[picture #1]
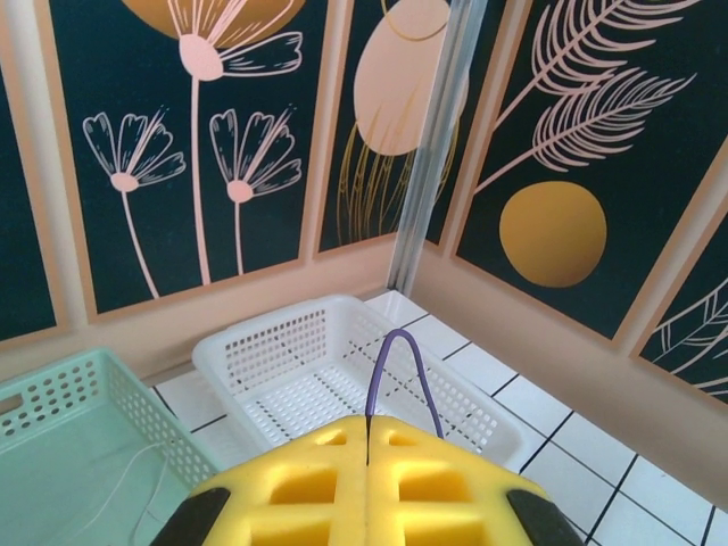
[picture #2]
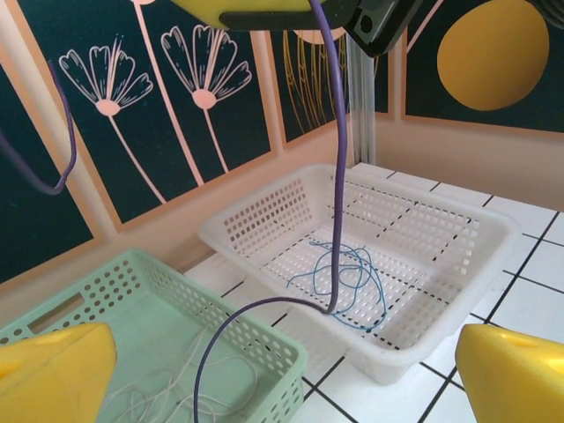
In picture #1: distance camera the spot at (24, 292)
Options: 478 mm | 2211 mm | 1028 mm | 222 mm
478 mm
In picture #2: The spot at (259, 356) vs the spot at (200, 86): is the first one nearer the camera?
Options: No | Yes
Yes
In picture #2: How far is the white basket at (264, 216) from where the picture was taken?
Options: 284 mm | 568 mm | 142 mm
568 mm
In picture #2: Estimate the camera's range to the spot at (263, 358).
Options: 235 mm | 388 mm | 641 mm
388 mm
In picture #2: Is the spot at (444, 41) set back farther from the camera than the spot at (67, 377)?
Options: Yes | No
Yes
